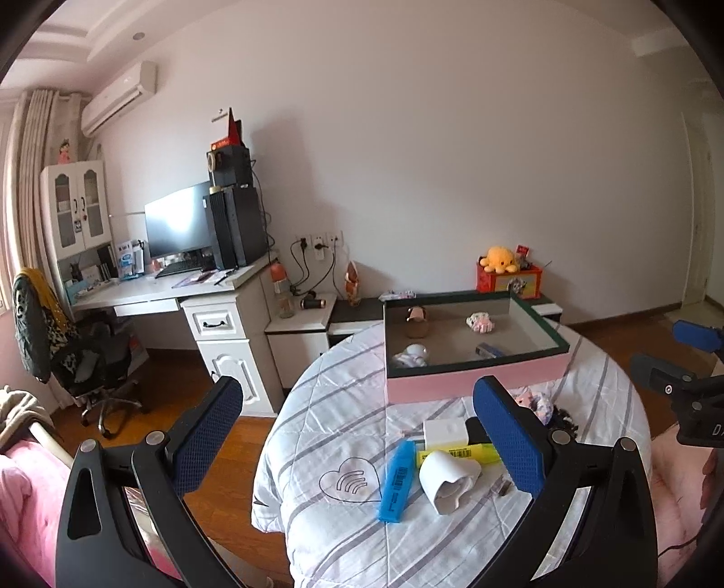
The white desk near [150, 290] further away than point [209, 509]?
Yep
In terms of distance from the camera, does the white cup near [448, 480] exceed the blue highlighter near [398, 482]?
Nope
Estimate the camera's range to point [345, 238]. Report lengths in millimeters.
1427 millimeters
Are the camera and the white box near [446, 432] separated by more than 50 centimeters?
Nope
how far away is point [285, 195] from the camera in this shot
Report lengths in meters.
1.365 meters
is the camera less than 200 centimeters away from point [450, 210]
Yep
